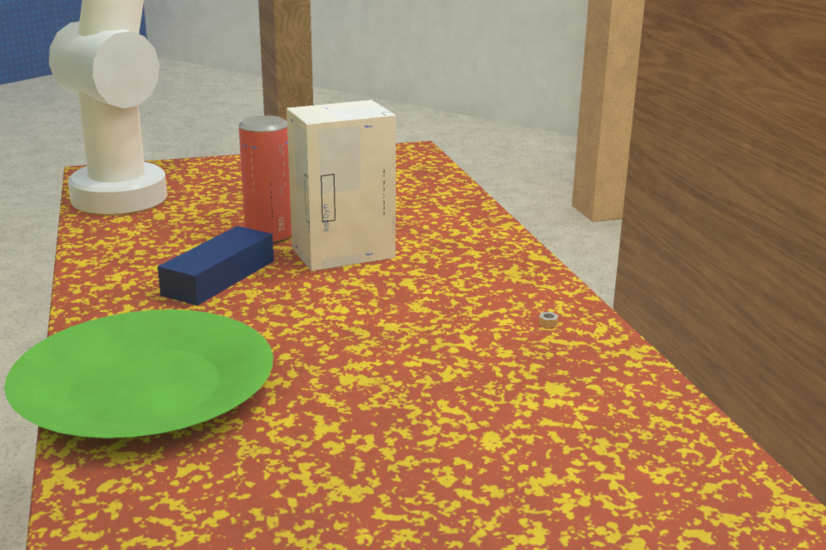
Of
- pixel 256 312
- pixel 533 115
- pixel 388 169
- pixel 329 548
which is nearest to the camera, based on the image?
pixel 329 548

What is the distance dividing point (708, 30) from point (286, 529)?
984 millimetres

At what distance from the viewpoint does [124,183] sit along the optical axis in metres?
1.177

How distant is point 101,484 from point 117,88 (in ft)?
1.879

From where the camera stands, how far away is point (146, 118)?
403.0 cm

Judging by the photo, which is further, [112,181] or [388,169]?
[112,181]

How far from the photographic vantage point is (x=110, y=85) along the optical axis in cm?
111.7

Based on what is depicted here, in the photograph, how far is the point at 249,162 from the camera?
1.063 meters

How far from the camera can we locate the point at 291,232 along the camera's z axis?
1.113 meters

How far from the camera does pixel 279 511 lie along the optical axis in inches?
26.27

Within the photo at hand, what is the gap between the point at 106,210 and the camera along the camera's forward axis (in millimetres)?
1169

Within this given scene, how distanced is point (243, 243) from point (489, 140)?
2854 mm

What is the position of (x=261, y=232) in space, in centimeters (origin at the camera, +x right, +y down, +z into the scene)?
(-15.9, -4.5, 104.7)

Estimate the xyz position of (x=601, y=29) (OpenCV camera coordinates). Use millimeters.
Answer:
(533, -696, 2814)

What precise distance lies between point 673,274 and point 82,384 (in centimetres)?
96.5

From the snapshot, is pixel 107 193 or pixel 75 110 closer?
pixel 107 193

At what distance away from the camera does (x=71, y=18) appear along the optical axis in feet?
15.555
